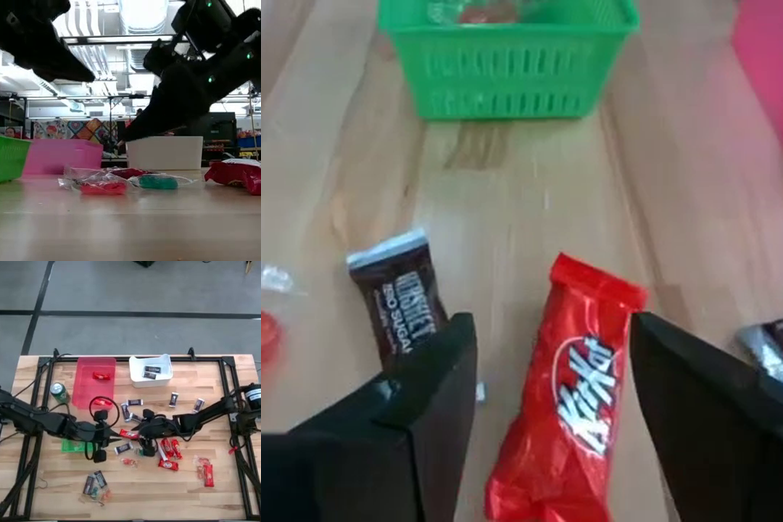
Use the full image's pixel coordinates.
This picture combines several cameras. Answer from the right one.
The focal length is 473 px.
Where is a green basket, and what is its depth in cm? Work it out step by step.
Location: (511, 60)
Opposite edges: (400, 60), (615, 60)
Size in pixels = 615 − 400 = 215 px
Physical size ≈ 9.6 cm
Depth = focal length × physical size / size in pixels = 473 × 9.6 / 215 = 21.1 cm
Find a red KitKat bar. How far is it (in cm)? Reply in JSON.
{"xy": [570, 390], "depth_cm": 14.4}
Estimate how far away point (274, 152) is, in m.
0.224
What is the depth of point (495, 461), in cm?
14.5
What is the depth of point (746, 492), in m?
0.065
